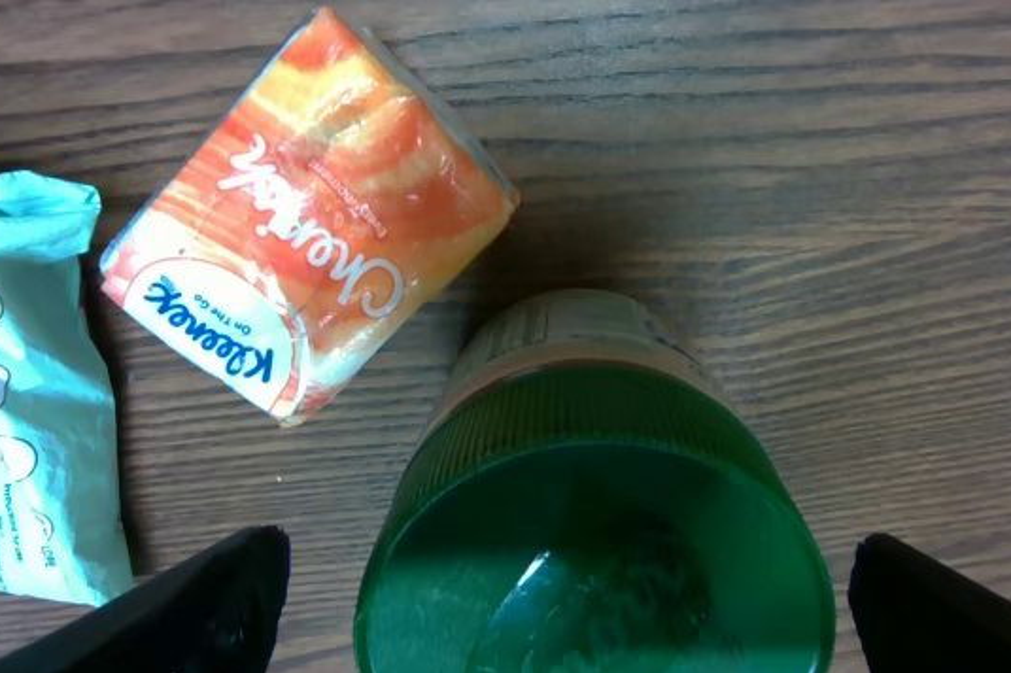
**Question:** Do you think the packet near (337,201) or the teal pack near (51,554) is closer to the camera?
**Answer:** Going with the packet.

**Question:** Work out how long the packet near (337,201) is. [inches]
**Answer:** 2.9 in, roughly.

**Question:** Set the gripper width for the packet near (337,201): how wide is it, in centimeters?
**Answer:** That'd be about 5.0 cm.

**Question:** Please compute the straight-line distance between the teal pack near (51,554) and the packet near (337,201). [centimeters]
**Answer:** That's roughly 11.5 cm.

